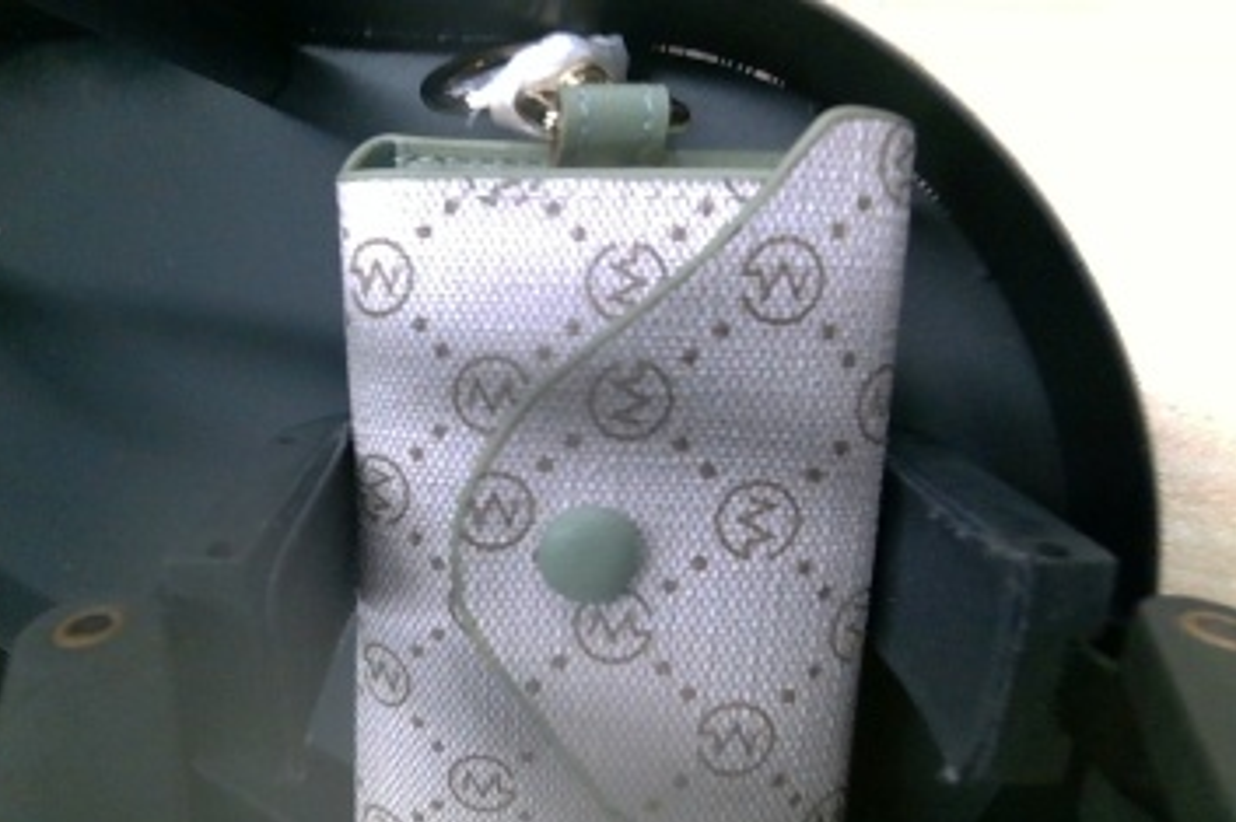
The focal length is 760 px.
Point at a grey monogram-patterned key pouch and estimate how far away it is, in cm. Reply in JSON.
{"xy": [610, 351], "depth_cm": 7.3}
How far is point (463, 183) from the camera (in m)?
0.07
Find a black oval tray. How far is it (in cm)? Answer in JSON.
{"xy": [47, 316], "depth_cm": 17.3}
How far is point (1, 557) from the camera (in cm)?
18.3
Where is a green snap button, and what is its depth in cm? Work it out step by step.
Location: (589, 557)
Edges: (537, 556), (642, 556)
Size in the image = 642 − 537 = 105 px
True size ≈ 1.1 cm
Distance from the camera = focal length × true size / size in the image = 760 × 1.1 / 105 = 8.0 cm
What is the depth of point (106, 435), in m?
0.17
